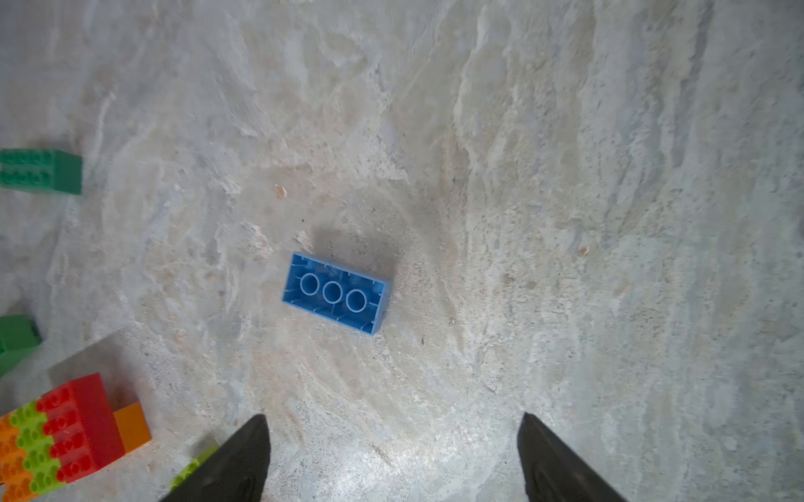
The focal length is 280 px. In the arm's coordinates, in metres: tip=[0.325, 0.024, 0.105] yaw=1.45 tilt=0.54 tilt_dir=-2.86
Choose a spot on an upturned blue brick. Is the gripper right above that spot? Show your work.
Upturned blue brick: pixel (336, 293)
Going straight down, the gripper lands at: (424, 353)
Gap right in the picture ~ -0.055 m
Gap up in the picture ~ 0.036 m
Picture right, in the arm's axes = (cos(yaw), sin(yaw)) = (cos(1.45), sin(1.45)) = (0.121, 0.993)
Picture up, in the arm's axes = (-sin(yaw), cos(yaw)) = (-0.993, 0.121)
Move = gap right * picture right + gap up * picture up = -0.055 * (0.121, 0.993) + 0.036 * (-0.993, 0.121) = (-0.042, -0.050) m
Goal = tip + move = (0.325, 0.024) + (-0.042, -0.050) = (0.283, -0.026) m
Distance to move = sqrt((-0.042)**2 + (-0.050)**2) = 0.065 m
Lined up (within 0.02 m)? 0.065 >= 0.02, so no
